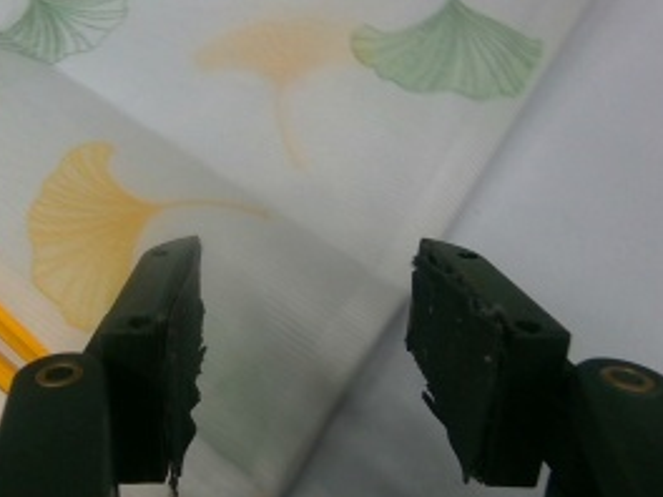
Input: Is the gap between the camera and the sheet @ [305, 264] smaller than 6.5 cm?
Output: Nope.
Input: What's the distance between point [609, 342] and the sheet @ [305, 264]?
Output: 7.8 cm.
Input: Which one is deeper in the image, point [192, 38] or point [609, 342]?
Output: Point [192, 38].
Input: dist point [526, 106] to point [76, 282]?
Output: 14.1 cm.
